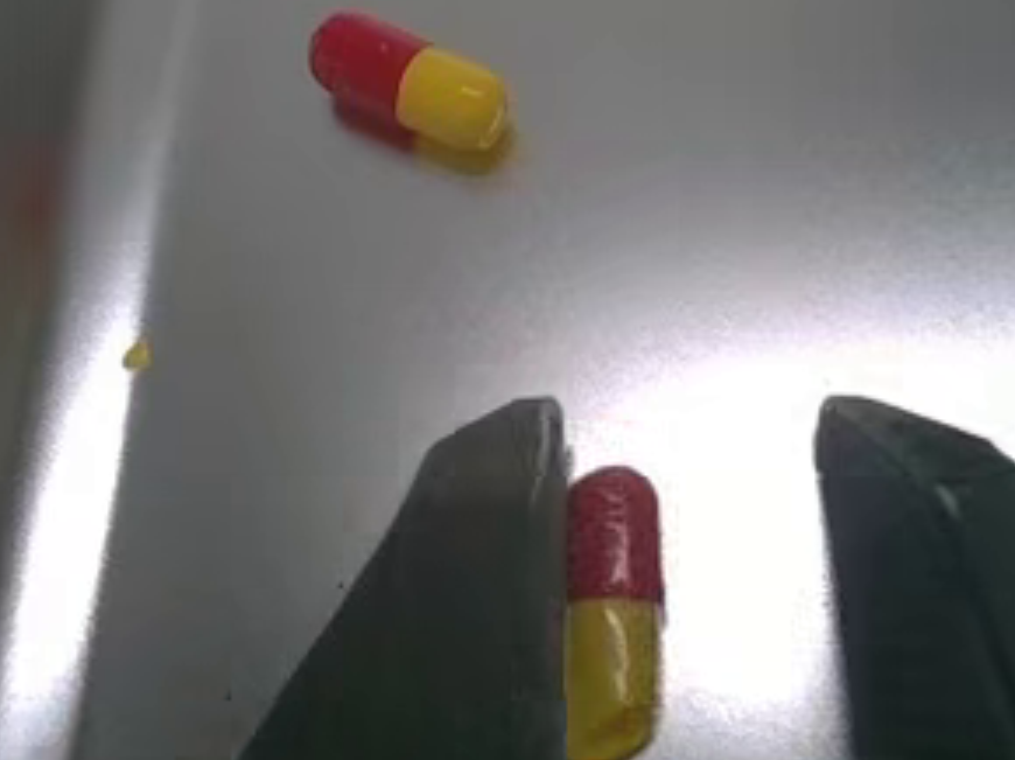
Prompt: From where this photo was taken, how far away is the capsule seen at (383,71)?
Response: Looks like 11.5 centimeters.

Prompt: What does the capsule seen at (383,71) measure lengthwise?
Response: I'd guess 1.9 centimeters.

